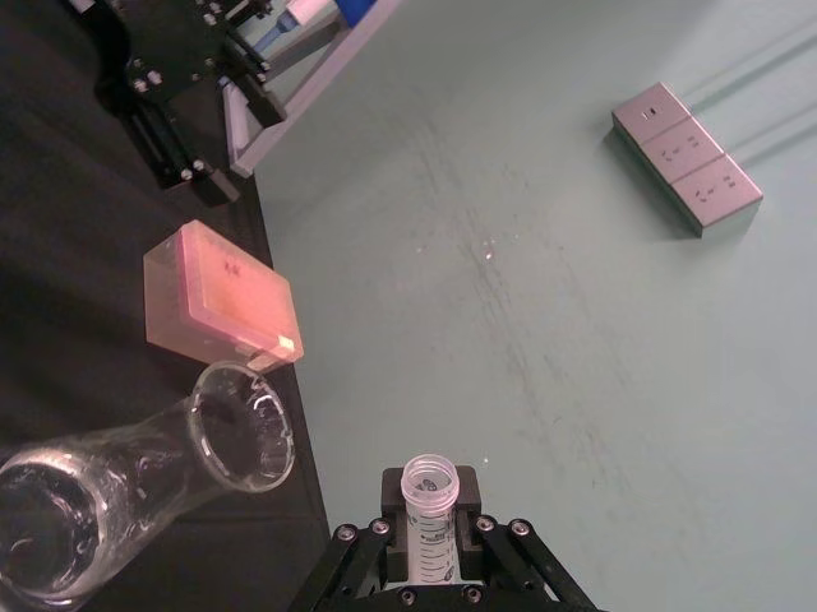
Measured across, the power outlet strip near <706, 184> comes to 92 millimetres.
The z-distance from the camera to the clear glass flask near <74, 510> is 169 millimetres.
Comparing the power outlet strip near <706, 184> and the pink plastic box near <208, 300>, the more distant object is the power outlet strip.
